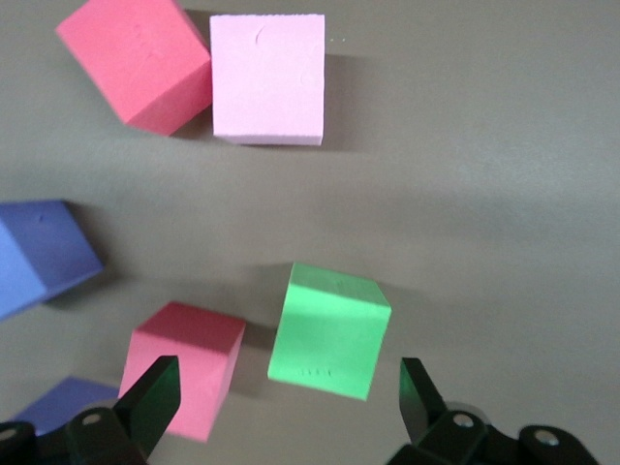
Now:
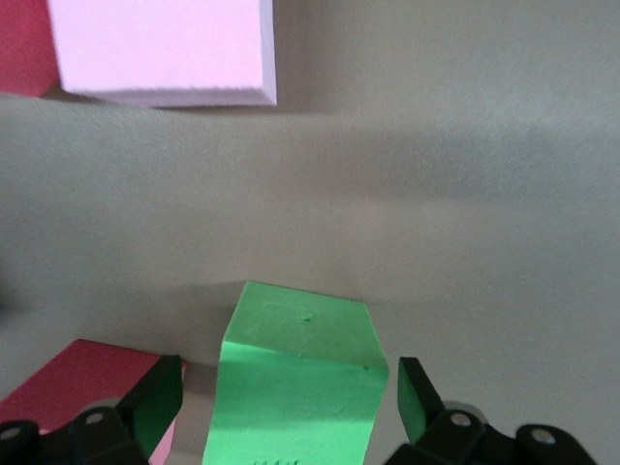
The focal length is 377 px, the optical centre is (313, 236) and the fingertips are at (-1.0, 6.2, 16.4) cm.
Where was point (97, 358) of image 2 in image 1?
[188, 311]
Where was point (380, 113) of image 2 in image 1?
[387, 152]
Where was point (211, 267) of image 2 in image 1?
[270, 253]
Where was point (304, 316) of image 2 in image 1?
[335, 281]
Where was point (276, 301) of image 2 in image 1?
[316, 273]
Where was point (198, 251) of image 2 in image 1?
[261, 241]
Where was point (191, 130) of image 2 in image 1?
[264, 160]
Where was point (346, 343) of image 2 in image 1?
[363, 295]
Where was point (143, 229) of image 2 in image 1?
[226, 225]
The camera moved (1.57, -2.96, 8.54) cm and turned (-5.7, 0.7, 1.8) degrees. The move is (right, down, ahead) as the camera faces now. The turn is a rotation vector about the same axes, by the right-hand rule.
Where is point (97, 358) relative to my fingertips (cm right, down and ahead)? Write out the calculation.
In image 1: (188, 311)
Lens distortion: small
With the camera's turn undone = (188, 311) rotated by (5.7, -0.7, -1.8) degrees = (187, 277)
Parallax in x = 187 − 97 = 90 px
Pixels from centre = 187 − 313 = -126 px
Depth = (focal length × move right − pixels from centre × move ahead) ÷ parallax = (377 × 1.57 − (-126) × 8.54) ÷ 90 = (591.89 − (-1076.04)) ÷ 90 = 1667.93 ÷ 90 = 18.5 cm
Right of the camera ≈ -10.7 cm
Down from the camera ≈ 6.1 cm
Offset = (right, down, depth) − fingertips = (-10.7, 6.1, 18.5) − (-1.0, 6.2, 16.4) = (-9.7, -0.1, 2.1) cm
Would closing now pinch that exact spot? no
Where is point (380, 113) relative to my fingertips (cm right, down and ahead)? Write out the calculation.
In image 1: (387, 152)
Lens distortion: small
With the camera's turn undone = (387, 152) rotated by (5.7, -0.7, -1.8) degrees = (381, 110)
Parallax in y = 110 − 113 = -3 px, too small to triangulate
Depth ≈ 16.9 cm
Right of the camera = (x − centre x) × depth ÷ focal length = (380 − 313) × 16.9 ÷ 377 = 3.0 cm
Down from the camera = (y − centre y) × depth ÷ focal length = (113 − 236) × 16.9 ÷ 377 = -5.5 cm
Offset = (right, down, depth) − fingertips = (3.0, -5.5, 16.9) − (-1.0, 6.2, 16.4) = (4.0, -11.7, 0.5) cm
Would closing now pinch that exact spot? no
